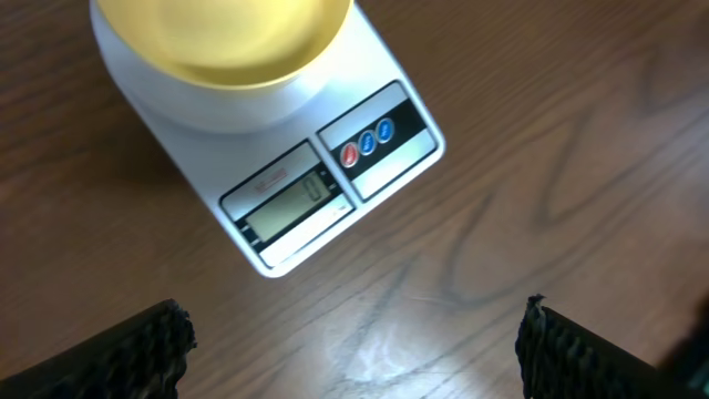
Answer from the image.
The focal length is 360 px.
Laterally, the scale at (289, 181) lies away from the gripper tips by 4 cm to the left.
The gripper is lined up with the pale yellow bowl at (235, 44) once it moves 7 cm to the left and 6 cm up.
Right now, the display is 14 cm from the gripper tips.
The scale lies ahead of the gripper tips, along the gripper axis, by 14 cm.
